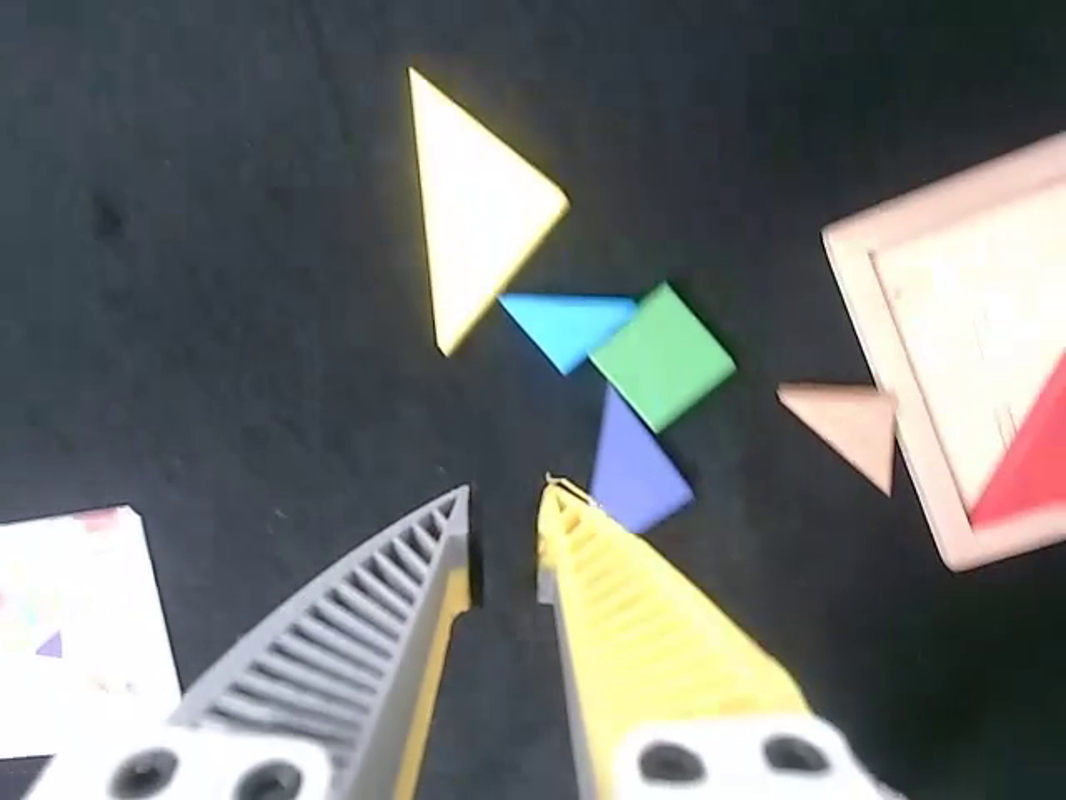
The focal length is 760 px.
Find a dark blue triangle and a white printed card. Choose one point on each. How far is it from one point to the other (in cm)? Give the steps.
Dark blue triangle: at (637, 469), depth ≈ 25.8 cm
White printed card: at (75, 625), depth ≈ 31.4 cm
Offset in the image plane ≈ 23.4 cm
Depth offset = 31.4 − 25.8 = 5.6 cm
Straight-line distance = √(offset in the image plane² + depth offset²) = √(23.4² + 5.6²) = 24.1 cm
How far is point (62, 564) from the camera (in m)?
0.31
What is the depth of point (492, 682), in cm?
28.8
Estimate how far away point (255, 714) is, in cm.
8.0
